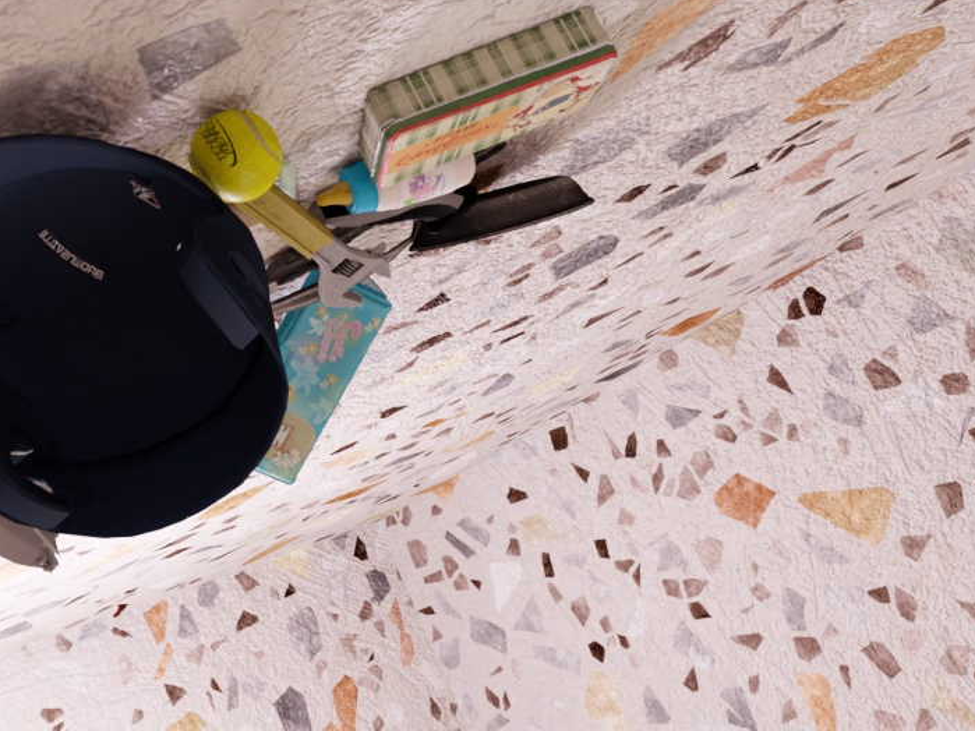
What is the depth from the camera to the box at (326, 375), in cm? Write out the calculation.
Edge pixels: (368, 279), (260, 474)
Actual size across the line of sight ≈ 23.9 cm
Apparent size = √((368 - 260)² + (474 - 279)²) = 223 px
Focal length ≈ 1280 px
Depth = focal length × actual size / apparent size = 1280 × 23.9 / 223 = 137.2 cm
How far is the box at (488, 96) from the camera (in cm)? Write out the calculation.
Edge pixels: (360, 145), (614, 46)
Actual size across the line of sight ≈ 22.3 cm
Apparent size = √((614 - 360)² + (145 - 46)²) = 273 px
Depth = focal length × actual size / apparent size = 1280 × 22.3 / 273 = 104.6 cm
